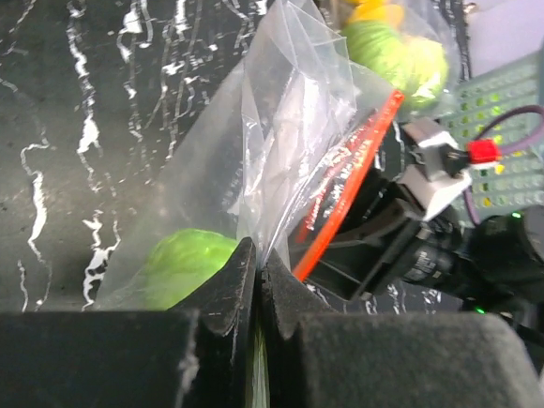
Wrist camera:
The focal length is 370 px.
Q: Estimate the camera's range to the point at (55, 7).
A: 0.273 m
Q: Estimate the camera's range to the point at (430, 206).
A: 0.287 m
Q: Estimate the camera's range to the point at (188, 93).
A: 0.337 m
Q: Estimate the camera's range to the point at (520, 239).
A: 0.279 m
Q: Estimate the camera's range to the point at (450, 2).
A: 0.706 m
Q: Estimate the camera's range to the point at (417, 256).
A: 0.309 m
